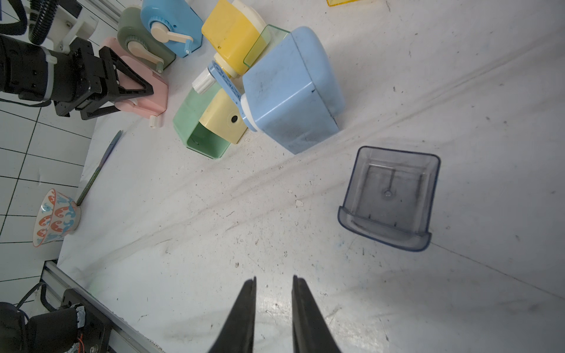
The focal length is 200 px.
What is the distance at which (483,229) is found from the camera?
12.9 cm

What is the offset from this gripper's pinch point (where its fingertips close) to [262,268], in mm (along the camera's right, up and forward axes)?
(-13, -37, 108)

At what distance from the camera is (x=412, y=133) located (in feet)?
0.53

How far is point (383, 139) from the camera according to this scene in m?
0.17

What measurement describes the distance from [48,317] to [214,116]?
0.41 metres

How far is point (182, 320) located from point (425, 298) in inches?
10.06

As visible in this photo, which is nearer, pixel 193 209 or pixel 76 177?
pixel 193 209

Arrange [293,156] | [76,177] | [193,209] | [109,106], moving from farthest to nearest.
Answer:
[76,177] → [109,106] → [193,209] → [293,156]

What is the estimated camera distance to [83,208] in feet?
1.54

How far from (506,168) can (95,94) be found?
0.42 metres

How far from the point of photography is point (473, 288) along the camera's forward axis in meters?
0.13

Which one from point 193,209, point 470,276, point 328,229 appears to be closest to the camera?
point 470,276

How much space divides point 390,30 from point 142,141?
427mm

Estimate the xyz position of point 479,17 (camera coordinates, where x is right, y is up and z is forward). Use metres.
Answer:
(0.160, 0.115, 0.154)

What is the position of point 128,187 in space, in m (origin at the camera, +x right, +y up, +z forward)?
(-0.279, -0.019, 0.379)

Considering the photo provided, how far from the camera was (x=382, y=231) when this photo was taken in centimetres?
15.6

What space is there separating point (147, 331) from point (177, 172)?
0.685 ft

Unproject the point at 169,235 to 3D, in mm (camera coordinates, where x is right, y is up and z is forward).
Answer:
(-153, -80, 288)

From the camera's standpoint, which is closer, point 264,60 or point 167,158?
point 264,60

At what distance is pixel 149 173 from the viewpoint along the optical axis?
350 millimetres

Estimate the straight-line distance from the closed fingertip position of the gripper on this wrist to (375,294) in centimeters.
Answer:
10.1

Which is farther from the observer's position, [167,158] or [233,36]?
[167,158]

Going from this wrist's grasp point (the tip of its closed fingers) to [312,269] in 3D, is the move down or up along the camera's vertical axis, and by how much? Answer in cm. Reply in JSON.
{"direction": "down", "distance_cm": 2.7}

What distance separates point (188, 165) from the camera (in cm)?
30.0

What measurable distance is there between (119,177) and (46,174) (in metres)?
0.30

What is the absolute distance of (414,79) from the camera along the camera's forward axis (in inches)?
6.61

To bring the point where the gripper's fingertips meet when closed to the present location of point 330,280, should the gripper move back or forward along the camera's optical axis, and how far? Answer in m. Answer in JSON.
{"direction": "forward", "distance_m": 0.074}
